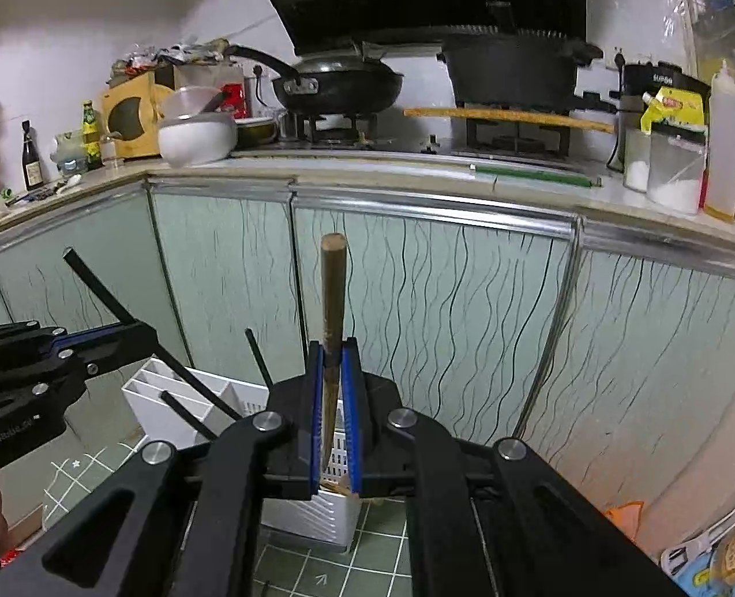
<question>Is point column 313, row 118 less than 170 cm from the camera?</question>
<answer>yes</answer>
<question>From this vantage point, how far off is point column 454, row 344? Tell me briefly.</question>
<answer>Depth: 56.0 cm.</answer>
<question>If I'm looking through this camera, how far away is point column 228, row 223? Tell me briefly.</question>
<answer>Roughly 65.3 cm from the viewpoint.</answer>
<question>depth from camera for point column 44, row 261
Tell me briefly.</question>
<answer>About 51.1 cm from the camera.</answer>
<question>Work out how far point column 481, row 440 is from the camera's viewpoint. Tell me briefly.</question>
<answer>62.6 cm or so.</answer>
